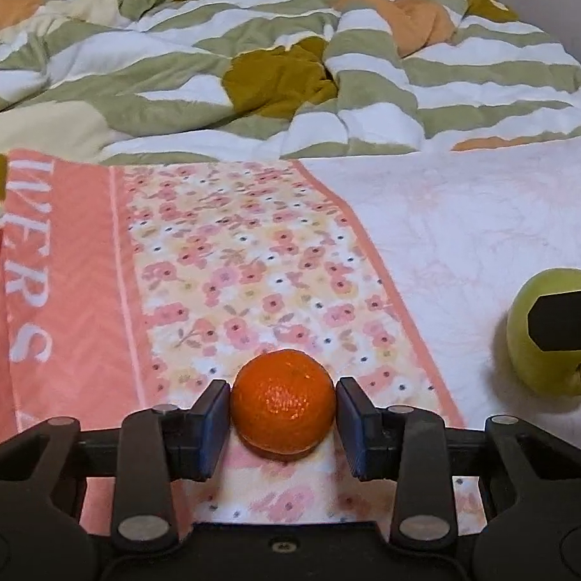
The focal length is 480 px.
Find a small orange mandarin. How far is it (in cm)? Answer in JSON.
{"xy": [282, 392], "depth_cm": 14.6}
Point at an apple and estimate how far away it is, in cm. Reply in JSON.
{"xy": [548, 372], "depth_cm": 16.2}
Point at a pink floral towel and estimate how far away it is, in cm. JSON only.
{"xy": [115, 288], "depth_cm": 20.0}
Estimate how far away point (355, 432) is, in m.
0.116
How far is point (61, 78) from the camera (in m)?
0.607
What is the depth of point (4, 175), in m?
0.452
